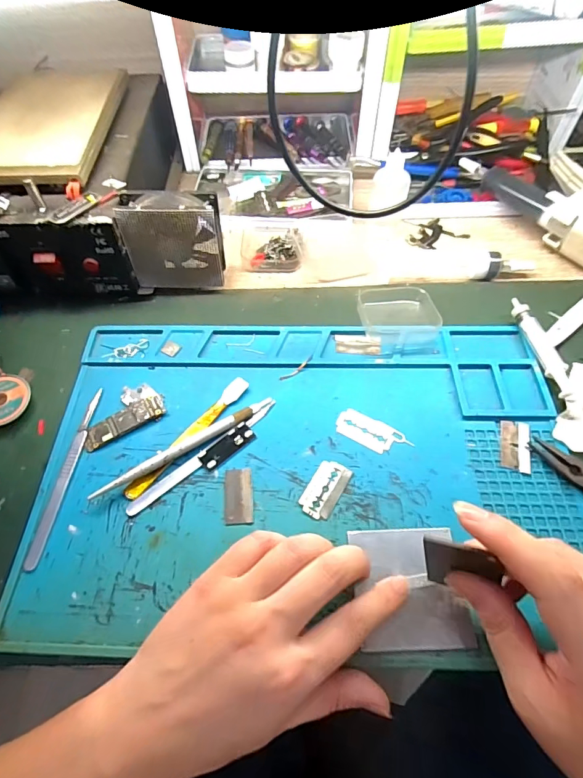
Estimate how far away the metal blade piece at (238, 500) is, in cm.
29.1
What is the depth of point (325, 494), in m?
0.29
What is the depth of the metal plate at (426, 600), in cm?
25.8
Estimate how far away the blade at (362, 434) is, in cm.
31.4
